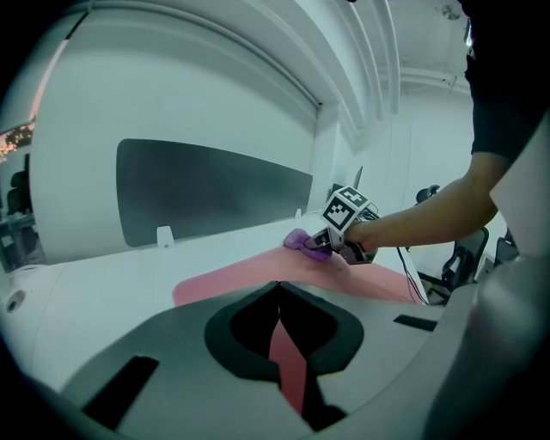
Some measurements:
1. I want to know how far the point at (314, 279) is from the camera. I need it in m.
0.251 m
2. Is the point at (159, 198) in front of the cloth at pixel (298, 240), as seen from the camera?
Yes
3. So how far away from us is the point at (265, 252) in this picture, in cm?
33.3 cm
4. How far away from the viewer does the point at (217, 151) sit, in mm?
297 mm
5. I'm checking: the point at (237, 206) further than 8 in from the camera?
Yes
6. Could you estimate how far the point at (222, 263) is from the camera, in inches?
10.3 in
